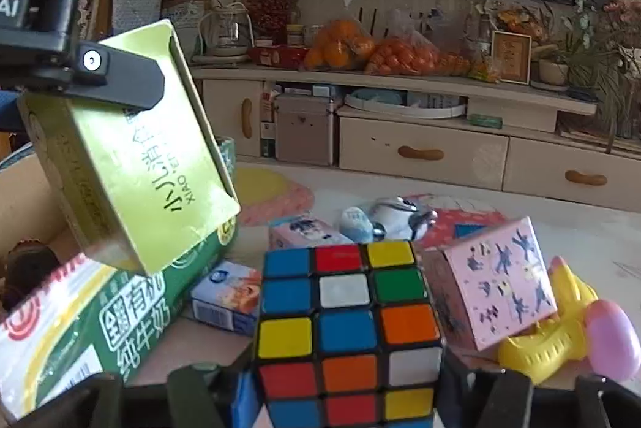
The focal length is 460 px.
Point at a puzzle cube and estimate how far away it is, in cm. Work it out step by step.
Location: (348, 338)
Edge pixels: (254, 354), (443, 340)
Size in the image = √((443 - 254)² + (354 - 340)²) = 190 px
Physical size ≈ 4.4 cm
Distance from the camera = focal length × physical size / size in the image = 460 × 4.4 / 190 = 10.7 cm
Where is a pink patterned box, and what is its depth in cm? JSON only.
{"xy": [494, 282], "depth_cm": 26.7}
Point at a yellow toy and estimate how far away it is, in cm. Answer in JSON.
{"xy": [550, 338], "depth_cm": 27.0}
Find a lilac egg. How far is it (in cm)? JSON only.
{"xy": [614, 338], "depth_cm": 25.7}
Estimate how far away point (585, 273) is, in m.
0.39
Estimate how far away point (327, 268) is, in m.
0.12
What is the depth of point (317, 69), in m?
1.33
